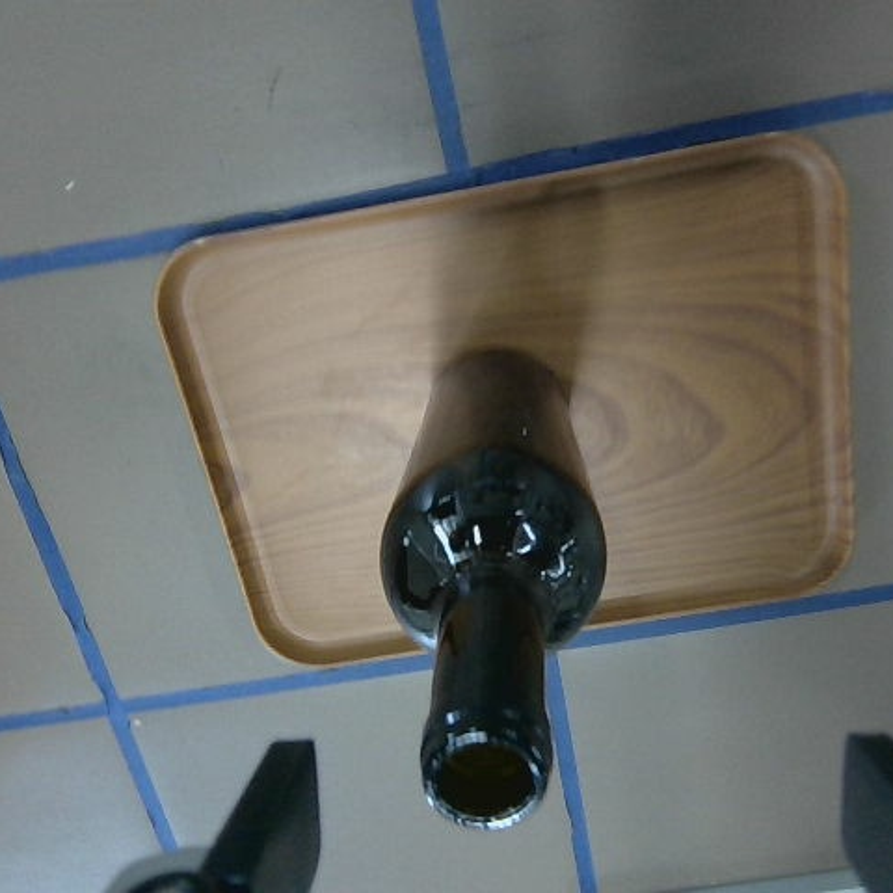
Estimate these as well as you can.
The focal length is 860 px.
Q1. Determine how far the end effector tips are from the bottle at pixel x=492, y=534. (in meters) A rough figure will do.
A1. 0.09 m

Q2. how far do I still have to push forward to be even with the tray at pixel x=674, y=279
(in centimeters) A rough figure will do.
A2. 25 cm

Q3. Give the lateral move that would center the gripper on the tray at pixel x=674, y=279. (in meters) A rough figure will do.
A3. right by 0.06 m

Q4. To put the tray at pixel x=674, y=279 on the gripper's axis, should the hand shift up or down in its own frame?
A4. up

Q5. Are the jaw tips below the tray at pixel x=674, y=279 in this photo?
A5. yes

